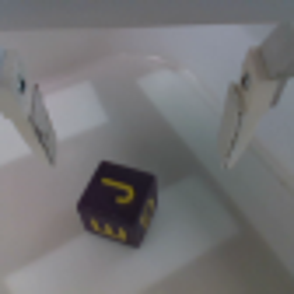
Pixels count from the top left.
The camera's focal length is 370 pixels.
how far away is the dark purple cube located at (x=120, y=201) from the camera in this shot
Around 198 mm

